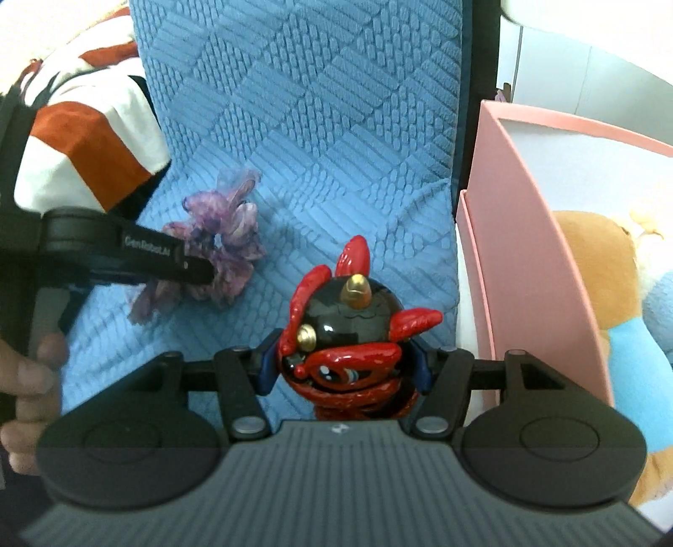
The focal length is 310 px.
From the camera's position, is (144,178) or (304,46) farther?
(144,178)

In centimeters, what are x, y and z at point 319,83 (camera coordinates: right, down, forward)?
(-1.4, -16.6, 25.4)

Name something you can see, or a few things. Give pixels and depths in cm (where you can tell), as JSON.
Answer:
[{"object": "scrunchie", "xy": [227, 235]}, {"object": "pink box wall", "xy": [534, 261]}, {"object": "brown plush toy", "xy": [597, 269]}, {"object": "figurine", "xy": [357, 336], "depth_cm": 10.0}]

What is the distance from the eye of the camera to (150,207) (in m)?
0.341

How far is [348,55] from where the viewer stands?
22.5 cm

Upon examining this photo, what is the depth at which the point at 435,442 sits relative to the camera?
0.162 ft

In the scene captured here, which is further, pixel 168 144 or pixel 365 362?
pixel 168 144

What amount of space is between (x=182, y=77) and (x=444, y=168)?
302mm

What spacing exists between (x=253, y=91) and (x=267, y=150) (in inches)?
2.70

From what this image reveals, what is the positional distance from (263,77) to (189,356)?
0.862ft

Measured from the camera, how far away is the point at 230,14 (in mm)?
208

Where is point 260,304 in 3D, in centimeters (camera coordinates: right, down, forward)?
(-5.8, 3.6, 23.1)

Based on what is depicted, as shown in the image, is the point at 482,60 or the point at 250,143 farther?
the point at 250,143

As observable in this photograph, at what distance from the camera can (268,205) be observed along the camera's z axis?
303 millimetres

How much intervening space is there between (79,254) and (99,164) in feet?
1.001

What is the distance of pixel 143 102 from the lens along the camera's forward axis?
352 millimetres

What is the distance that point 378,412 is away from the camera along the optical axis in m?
0.109

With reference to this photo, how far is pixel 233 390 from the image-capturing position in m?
0.068
